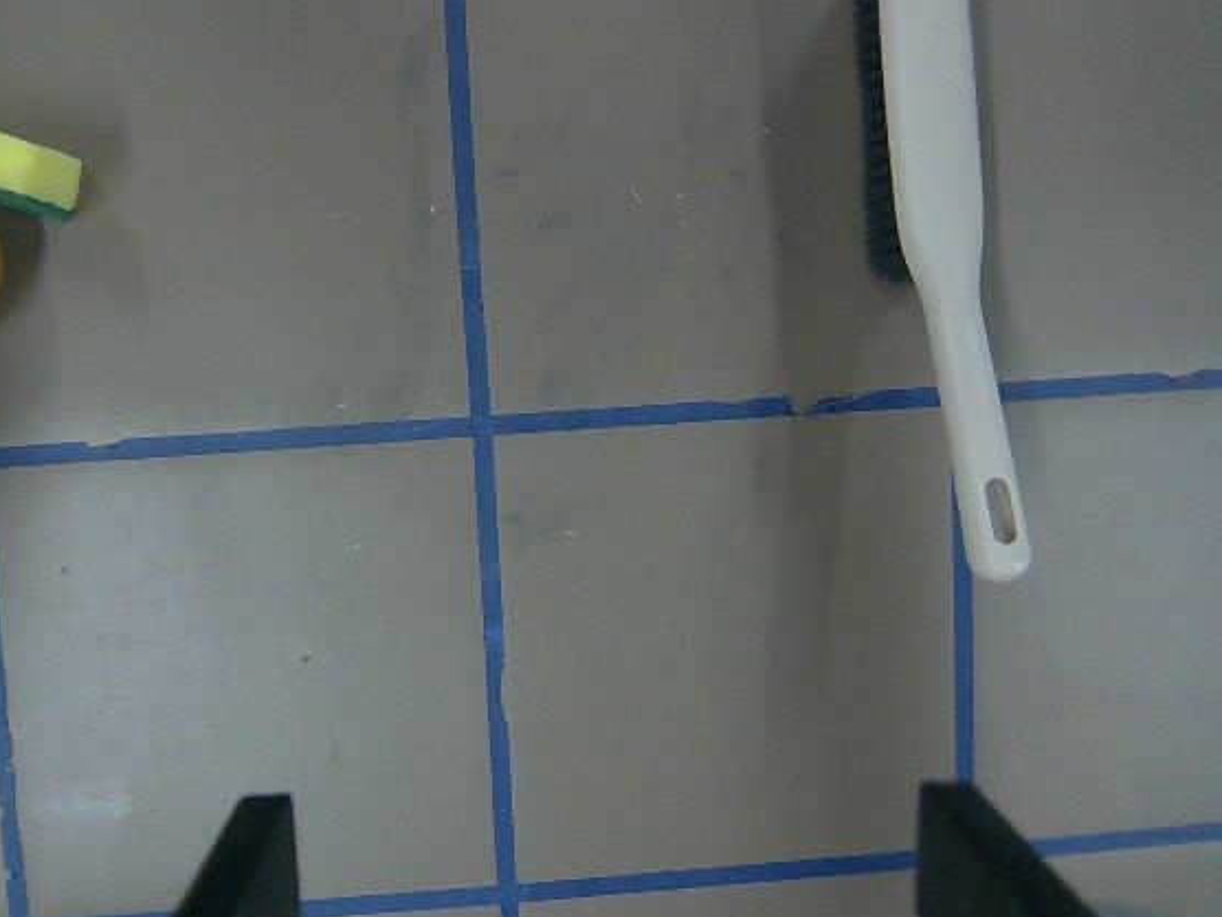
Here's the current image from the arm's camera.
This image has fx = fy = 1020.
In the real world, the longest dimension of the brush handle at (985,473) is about 5 inches.
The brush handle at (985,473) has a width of 1 inch.
